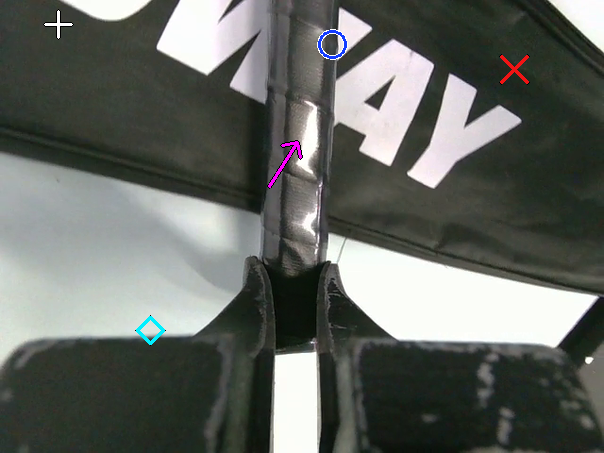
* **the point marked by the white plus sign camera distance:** 12.5 cm.
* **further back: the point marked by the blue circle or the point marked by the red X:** The point marked by the red X.
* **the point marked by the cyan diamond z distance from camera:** 15.8 cm.
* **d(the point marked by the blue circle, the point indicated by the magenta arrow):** 3.7 cm.
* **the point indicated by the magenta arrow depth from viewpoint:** 12.8 cm.
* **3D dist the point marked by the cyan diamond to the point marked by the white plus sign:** 12.0 cm.
